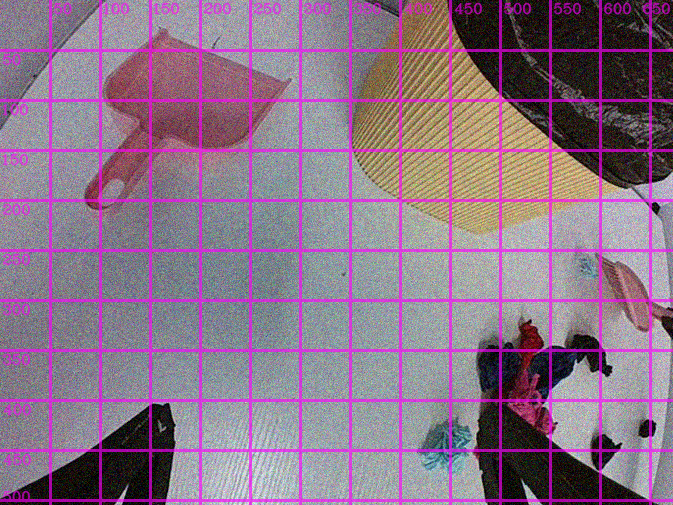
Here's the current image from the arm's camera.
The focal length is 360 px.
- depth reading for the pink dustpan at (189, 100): 11 in
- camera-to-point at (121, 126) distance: 10 in
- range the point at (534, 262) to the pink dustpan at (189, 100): 16 in
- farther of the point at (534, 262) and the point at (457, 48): the point at (534, 262)
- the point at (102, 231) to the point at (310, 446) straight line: 9 in
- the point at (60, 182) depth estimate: 9 in
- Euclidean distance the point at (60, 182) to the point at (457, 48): 12 in
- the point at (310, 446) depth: 10 in
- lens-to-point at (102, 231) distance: 9 in
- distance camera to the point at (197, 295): 10 in
